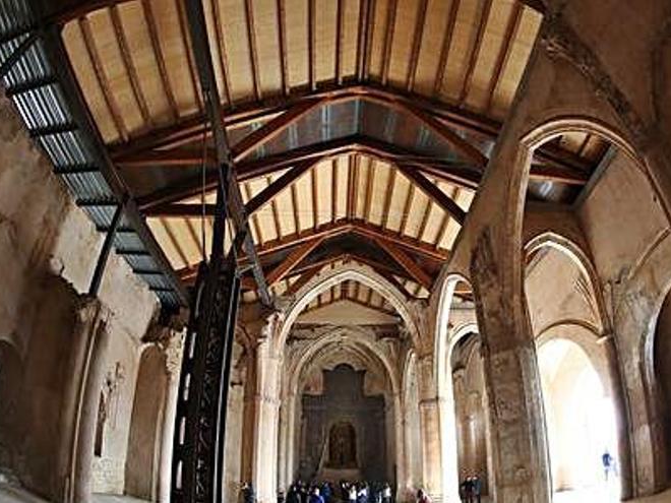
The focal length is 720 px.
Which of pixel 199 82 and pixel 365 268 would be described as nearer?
pixel 199 82

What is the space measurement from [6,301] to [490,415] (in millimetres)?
8746

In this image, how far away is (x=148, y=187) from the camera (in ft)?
50.2

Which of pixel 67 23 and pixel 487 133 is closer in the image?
pixel 67 23

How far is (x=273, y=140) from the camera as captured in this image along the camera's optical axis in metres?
15.8

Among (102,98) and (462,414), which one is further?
(462,414)

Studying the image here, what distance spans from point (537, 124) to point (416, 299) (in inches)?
493

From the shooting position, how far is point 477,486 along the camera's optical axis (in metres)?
22.6

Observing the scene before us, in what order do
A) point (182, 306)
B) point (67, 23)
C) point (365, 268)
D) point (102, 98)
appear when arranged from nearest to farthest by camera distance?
point (67, 23) → point (102, 98) → point (182, 306) → point (365, 268)

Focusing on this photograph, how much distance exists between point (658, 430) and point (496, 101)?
716 cm

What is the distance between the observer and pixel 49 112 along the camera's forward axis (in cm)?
1078

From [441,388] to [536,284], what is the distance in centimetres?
501

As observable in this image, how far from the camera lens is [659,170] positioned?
27.4ft

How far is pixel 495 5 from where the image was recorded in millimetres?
11422

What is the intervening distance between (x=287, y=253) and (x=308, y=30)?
33.6 ft

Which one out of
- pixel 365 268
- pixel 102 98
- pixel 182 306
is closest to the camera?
pixel 102 98

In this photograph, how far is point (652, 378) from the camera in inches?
557

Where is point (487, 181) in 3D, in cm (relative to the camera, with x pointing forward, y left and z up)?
(1419, -303, 140)

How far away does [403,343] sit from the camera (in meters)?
26.7

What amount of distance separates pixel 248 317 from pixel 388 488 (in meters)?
8.87

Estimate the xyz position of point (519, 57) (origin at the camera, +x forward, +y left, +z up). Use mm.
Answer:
(12231, -3160, 3342)

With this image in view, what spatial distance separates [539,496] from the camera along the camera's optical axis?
39.7ft

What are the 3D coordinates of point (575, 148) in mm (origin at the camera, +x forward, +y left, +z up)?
(14070, -4774, 2038)
